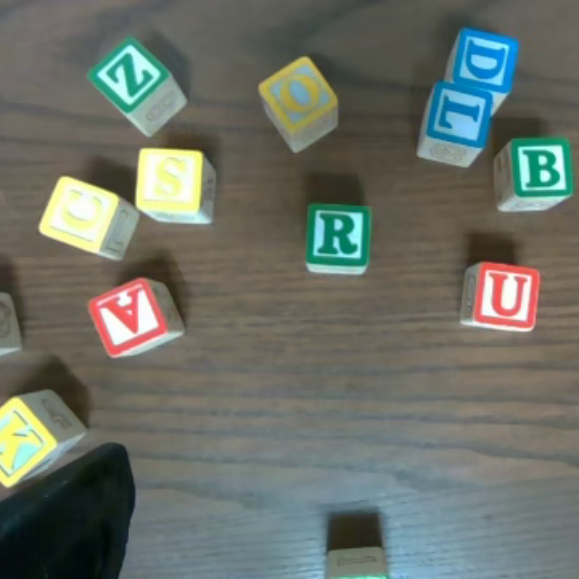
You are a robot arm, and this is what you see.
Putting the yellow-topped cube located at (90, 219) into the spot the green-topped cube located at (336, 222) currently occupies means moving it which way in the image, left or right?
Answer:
right
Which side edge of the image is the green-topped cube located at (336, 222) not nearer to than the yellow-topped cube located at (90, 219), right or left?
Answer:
left
